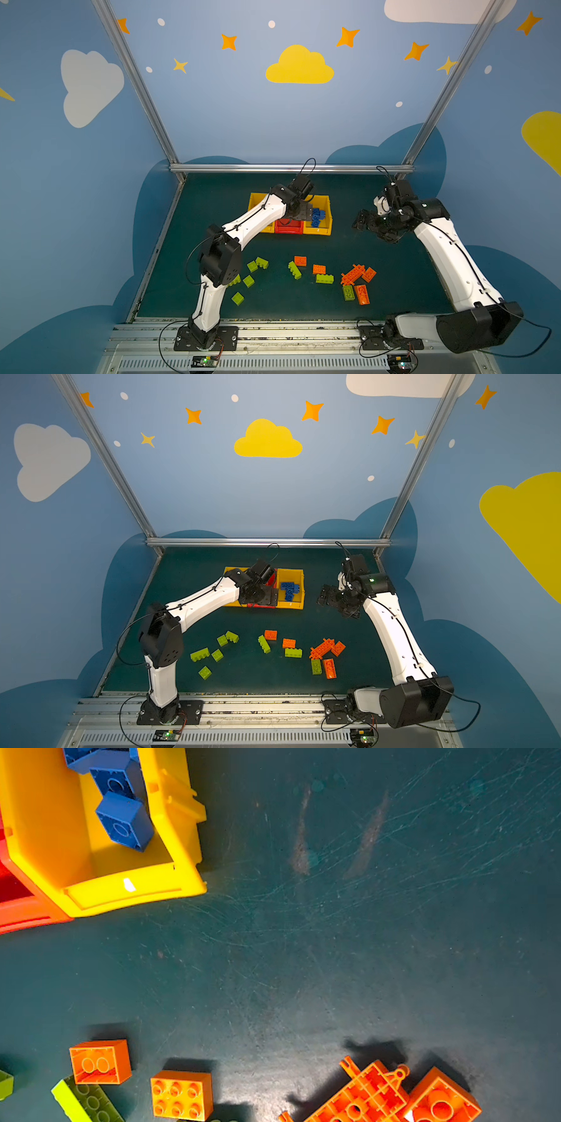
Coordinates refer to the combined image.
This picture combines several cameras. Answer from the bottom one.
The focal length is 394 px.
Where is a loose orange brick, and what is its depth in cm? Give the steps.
Location: (180, 1094)
Opposite edges: (151, 1094), (210, 1097)
Apparent span = √((210 − 151)² + (1097 − 1094)²) = 59 px
True span ≈ 5.0 cm
Depth = focal length × true span ÷ apparent span = 394 × 5.0 ÷ 59 = 33.4 cm
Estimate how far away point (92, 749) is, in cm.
30.6
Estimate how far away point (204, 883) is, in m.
0.311
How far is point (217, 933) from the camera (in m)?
0.314
